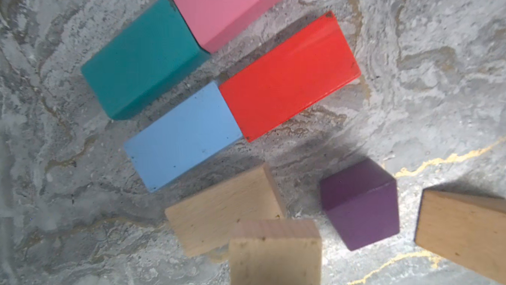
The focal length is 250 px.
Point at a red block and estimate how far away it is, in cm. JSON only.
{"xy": [311, 64], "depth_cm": 11.1}
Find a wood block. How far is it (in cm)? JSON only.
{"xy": [276, 249], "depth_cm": 8.0}
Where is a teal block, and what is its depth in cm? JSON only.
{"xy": [153, 53], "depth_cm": 12.0}
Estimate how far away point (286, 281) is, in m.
0.081
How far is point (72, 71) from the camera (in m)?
0.145
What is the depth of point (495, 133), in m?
0.120
